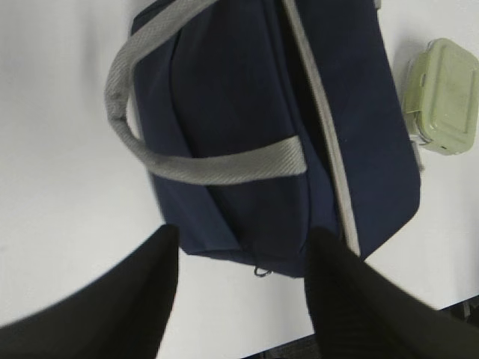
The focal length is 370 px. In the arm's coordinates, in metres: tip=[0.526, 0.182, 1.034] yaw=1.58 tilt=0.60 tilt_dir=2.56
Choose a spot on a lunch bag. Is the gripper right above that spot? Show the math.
Lunch bag: at (247, 112)
Going straight down, the gripper lands at: (143, 231)
Gap right in the picture ≈ 0.038 m
Gap up in the picture ≈ 0.083 m
Picture right, in the arm's axes = (cos(yaw), sin(yaw)) = (cos(1.58), sin(1.58)) = (-0.009, 1.000)
Picture up, in the arm's axes = (-sin(yaw), cos(yaw)) = (-1.000, -0.009)
Move = gap right · picture right + gap up · picture up = 0.038 · (-0.009, 1.000) + 0.083 · (-1.000, -0.009) = (-0.083, 0.037) m
Goal = tip + move = (0.526, 0.182) + (-0.083, 0.037) = (0.443, 0.219) m
Distance to move = √((-0.083)² + 0.037²) = 0.091 m
Lined up (within 0.02 m)? 0.091 ≥ 0.02, so no
